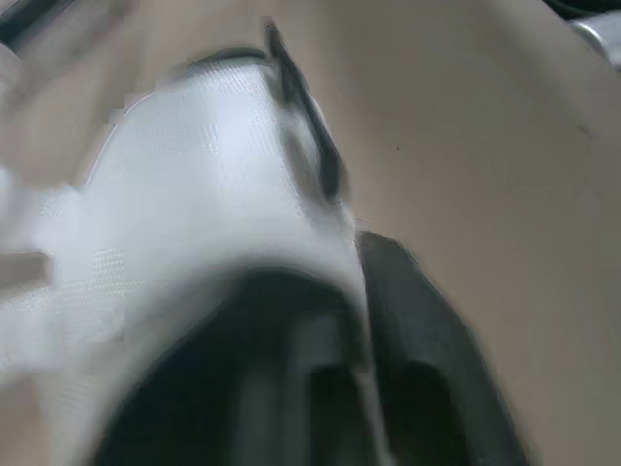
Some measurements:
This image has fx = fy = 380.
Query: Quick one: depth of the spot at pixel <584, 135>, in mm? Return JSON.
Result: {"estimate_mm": 123}
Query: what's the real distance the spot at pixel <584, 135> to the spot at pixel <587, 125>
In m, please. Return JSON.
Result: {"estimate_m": 0.004}
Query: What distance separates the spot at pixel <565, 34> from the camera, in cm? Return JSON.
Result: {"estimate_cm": 14.8}
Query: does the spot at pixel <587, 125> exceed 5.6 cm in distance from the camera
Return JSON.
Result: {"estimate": true}
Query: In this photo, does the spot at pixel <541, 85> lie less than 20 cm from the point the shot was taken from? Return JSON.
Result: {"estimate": true}
